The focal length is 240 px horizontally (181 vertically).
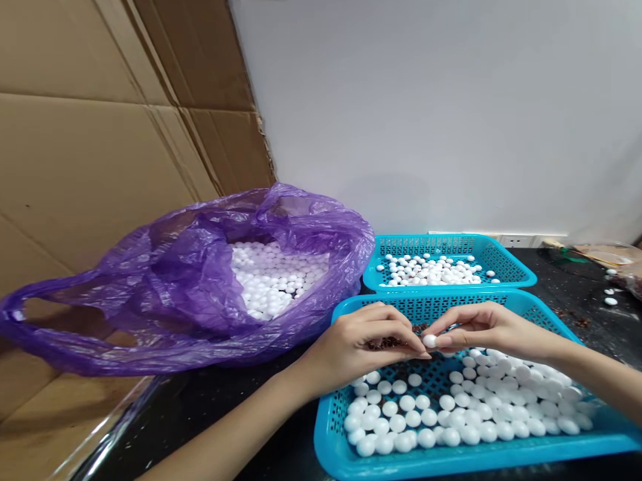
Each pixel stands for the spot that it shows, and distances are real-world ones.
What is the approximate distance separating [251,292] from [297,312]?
0.479ft

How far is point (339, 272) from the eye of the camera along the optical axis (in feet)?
1.065

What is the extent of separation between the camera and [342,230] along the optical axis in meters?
0.385

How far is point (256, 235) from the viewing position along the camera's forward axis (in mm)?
513

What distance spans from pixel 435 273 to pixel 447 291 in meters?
0.079

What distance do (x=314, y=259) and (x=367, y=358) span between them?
29.9cm

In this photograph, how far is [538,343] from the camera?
16.9 cm

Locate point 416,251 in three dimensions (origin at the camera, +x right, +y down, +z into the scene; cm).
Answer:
(20.7, 3.2, 49.1)

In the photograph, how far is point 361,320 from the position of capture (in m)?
0.218

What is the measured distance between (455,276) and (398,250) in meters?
0.154

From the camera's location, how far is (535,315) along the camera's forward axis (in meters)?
0.255

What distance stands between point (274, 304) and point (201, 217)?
211 mm

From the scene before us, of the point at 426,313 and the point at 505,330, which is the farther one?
the point at 426,313

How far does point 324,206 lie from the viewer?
1.600ft

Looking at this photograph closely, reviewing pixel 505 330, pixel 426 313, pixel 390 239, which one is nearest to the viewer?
pixel 505 330

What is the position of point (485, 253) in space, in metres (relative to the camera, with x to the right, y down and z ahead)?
(0.343, 0.036, 0.434)

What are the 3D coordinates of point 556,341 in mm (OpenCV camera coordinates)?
(209, 124, 166)

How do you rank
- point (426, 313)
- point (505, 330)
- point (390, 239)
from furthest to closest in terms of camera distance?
point (390, 239) > point (426, 313) > point (505, 330)

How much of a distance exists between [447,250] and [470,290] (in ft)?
0.643

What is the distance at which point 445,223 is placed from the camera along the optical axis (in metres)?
0.503

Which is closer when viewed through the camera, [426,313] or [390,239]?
[426,313]

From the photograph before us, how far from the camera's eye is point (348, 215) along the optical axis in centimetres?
39.4
